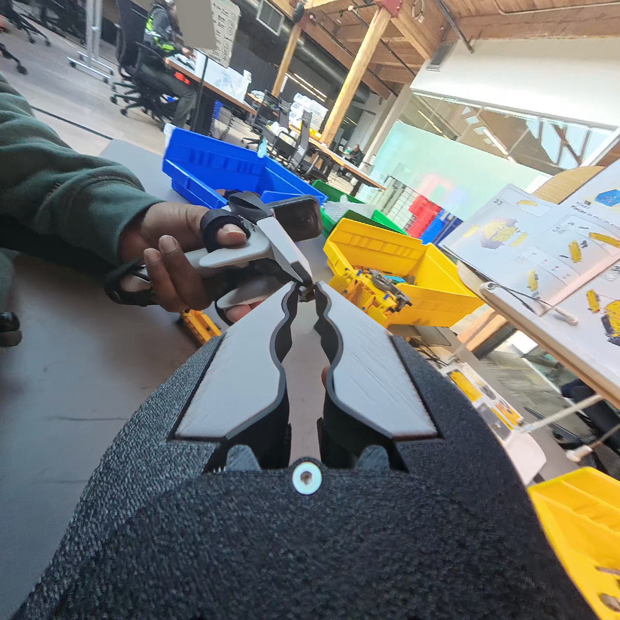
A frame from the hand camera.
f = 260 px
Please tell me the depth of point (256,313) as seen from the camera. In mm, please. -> 108 mm
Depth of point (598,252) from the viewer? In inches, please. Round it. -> 12 in
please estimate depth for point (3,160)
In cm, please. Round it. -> 21 cm
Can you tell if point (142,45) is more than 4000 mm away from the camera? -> nope
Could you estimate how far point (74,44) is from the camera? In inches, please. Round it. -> 166 in
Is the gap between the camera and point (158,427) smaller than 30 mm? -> nope
